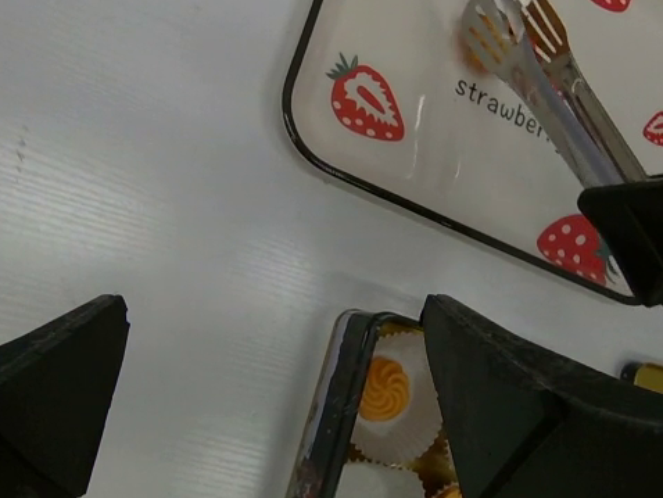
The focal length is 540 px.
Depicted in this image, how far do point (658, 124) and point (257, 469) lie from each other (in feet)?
1.404

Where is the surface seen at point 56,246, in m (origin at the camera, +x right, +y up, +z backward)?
(-0.154, 0.002, -0.294)

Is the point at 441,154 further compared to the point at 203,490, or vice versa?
the point at 441,154

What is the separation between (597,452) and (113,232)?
0.287m

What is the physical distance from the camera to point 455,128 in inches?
15.61

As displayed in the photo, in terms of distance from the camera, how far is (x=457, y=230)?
0.380 m

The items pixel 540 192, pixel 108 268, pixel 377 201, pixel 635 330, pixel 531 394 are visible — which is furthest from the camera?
pixel 635 330

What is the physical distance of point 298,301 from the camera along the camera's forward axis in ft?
1.147

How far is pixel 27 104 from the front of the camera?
0.948ft

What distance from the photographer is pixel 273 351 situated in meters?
0.342

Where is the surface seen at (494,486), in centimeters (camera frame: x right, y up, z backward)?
(3.0, -4.4, -10.3)

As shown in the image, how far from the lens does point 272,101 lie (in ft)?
1.131

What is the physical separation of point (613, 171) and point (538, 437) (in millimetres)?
262

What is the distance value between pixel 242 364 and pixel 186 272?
6.7 centimetres

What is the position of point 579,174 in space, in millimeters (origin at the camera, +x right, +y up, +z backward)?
(142, 43, -320)

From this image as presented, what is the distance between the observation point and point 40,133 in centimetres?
29.1

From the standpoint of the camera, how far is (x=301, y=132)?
13.76 inches

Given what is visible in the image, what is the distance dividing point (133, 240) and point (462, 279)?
9.01 inches

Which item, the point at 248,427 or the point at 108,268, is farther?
the point at 248,427

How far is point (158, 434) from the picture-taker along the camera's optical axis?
0.314 metres

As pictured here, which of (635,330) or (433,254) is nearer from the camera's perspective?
(433,254)

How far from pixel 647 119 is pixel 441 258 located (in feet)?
0.766

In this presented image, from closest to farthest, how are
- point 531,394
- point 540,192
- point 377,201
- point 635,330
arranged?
point 531,394 → point 377,201 → point 540,192 → point 635,330
